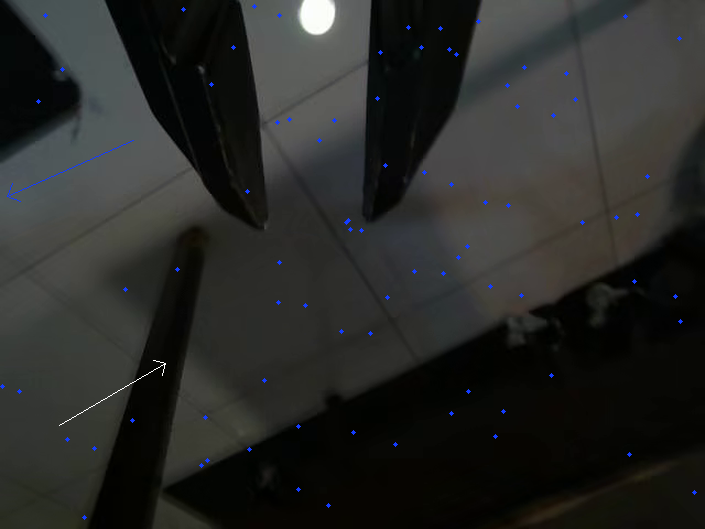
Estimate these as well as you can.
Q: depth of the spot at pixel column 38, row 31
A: 24.4 inches
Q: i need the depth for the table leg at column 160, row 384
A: 22.0 inches
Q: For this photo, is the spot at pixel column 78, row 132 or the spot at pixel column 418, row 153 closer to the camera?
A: the spot at pixel column 418, row 153
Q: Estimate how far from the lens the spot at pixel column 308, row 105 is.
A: 30.0 inches
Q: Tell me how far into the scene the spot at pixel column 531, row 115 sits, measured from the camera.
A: 33.9 inches
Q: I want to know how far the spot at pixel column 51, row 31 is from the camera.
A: 24.6 inches
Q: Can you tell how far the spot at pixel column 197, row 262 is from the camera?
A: 31.5 inches
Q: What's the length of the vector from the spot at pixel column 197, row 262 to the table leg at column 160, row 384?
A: 11.3 inches
